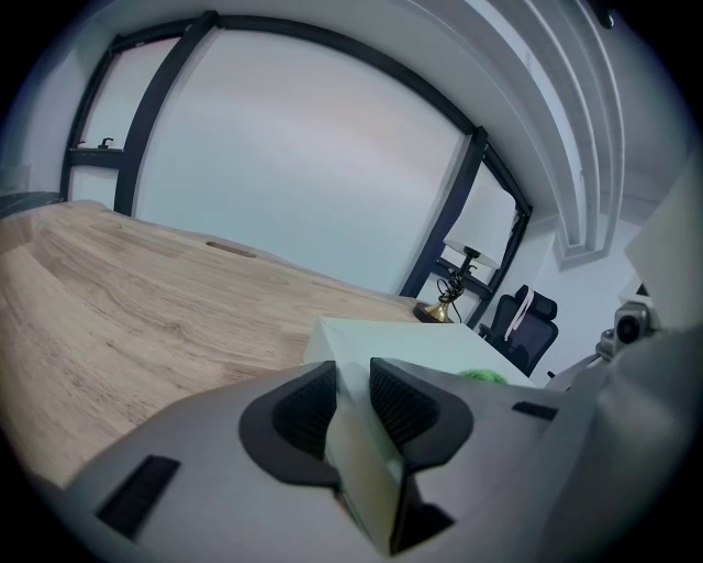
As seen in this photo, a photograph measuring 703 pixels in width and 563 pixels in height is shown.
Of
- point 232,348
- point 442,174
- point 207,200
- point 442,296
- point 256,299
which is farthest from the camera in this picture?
point 442,174

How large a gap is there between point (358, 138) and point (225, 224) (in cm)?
70.4

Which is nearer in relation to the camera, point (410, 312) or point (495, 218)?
point (495, 218)

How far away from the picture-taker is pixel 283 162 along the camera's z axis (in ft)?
1.895

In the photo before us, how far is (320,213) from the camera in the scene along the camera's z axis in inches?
27.72

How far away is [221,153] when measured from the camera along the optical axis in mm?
487

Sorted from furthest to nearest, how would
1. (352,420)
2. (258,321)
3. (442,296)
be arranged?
(442,296) → (258,321) → (352,420)

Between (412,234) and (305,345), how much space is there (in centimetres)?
84.0

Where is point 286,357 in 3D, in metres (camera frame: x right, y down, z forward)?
(-0.067, 0.080, 0.156)

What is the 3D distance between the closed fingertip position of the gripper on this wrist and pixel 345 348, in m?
0.022

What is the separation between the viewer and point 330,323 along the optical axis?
0.468 ft

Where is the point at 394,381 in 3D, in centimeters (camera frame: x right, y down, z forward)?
(2.5, 5.7, 8.4)

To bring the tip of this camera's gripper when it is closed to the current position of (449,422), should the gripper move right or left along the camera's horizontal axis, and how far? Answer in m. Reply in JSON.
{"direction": "right", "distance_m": 0.026}

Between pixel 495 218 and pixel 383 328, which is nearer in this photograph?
pixel 383 328

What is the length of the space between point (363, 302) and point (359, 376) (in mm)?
251

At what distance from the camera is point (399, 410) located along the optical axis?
77 mm

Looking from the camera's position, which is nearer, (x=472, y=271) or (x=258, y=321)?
(x=258, y=321)

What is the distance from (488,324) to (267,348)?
174.5 centimetres

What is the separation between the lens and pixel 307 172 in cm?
61.8

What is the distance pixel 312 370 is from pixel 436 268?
37.75 inches

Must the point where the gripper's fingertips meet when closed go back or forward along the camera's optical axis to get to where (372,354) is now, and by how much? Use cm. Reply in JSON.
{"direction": "forward", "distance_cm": 2.3}

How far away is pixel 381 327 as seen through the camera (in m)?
0.169

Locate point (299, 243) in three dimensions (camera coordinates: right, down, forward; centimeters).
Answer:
(-23.8, -17.0, 73.5)

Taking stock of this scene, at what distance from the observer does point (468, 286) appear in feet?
3.450

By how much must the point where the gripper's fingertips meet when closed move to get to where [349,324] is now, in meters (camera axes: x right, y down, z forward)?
(-0.009, -0.011, 0.043)

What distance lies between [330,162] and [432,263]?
717 mm

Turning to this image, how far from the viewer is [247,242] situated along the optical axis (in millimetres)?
673
